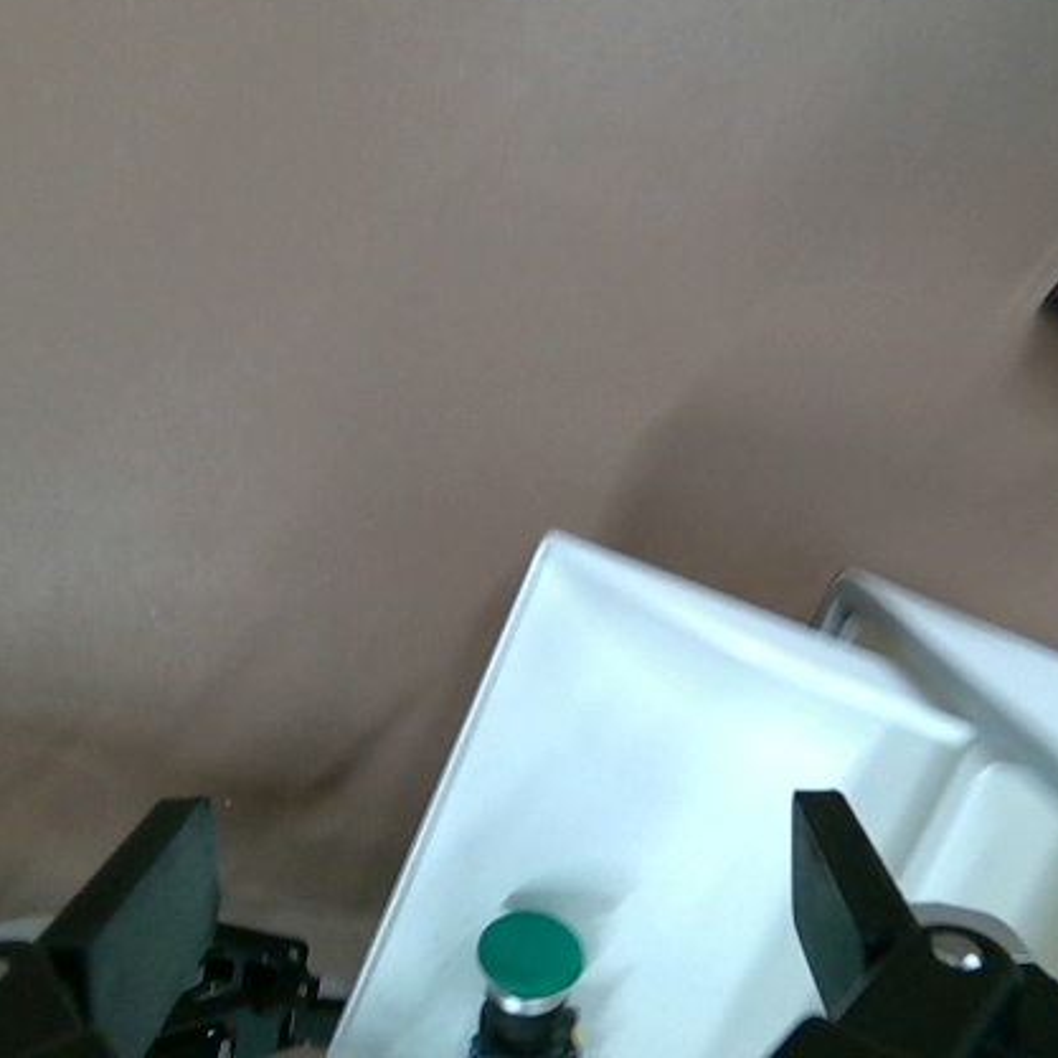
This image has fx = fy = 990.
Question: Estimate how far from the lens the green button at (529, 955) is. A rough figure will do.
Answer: 0.34m

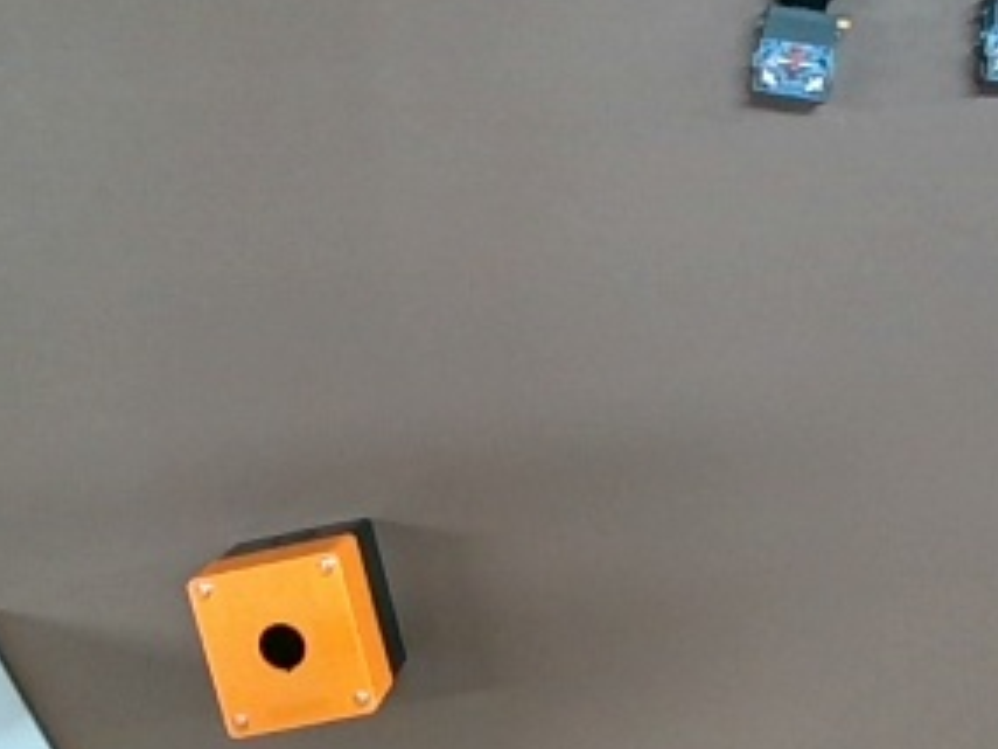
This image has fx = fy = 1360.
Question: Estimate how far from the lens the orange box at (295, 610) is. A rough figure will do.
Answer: 0.61m

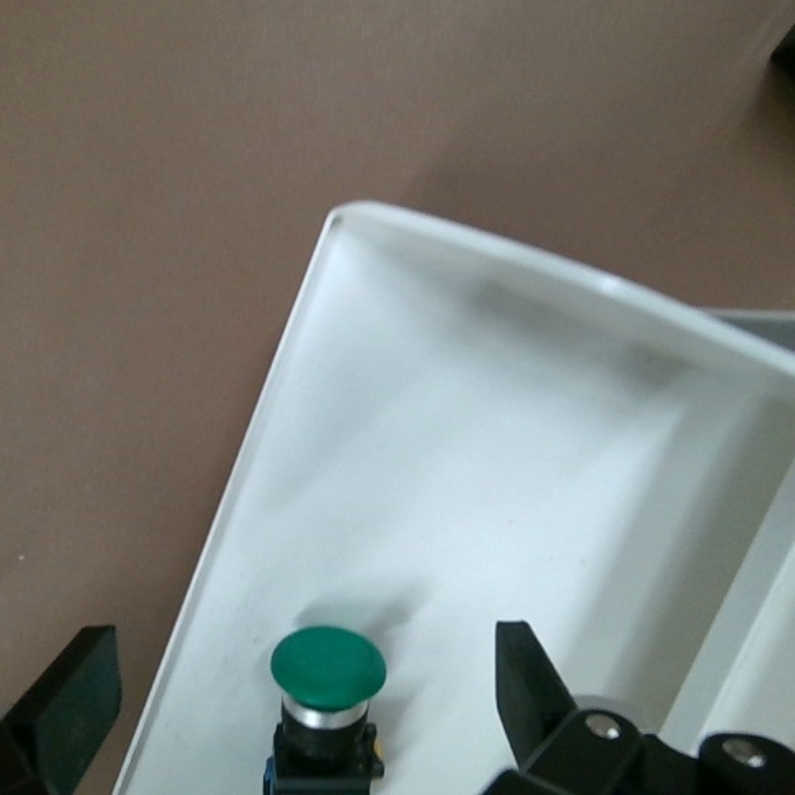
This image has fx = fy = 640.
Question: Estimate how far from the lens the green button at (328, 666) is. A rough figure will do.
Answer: 0.21m

